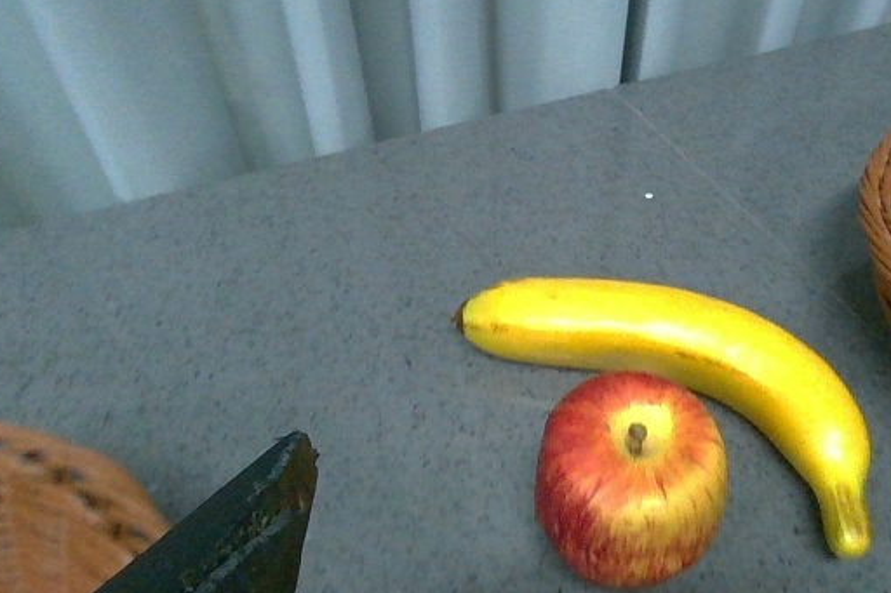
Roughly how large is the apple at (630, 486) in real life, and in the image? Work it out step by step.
True size ≈ 7.2 cm
Edge pixels: (630, 373), (630, 586)
Size in the image = 586 - 373 = 213 px
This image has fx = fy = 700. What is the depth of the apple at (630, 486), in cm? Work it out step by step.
Distance from the camera = focal length × true size / size in the image = 700 × 7.2 / 213 = 23.7 cm
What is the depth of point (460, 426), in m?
0.305
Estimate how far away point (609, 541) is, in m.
0.220
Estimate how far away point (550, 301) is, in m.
0.312
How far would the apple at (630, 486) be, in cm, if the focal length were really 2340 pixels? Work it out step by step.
Distance from the camera = focal length × true size / size in the image = 2340 × 7.2 / 213 = 79.1 cm
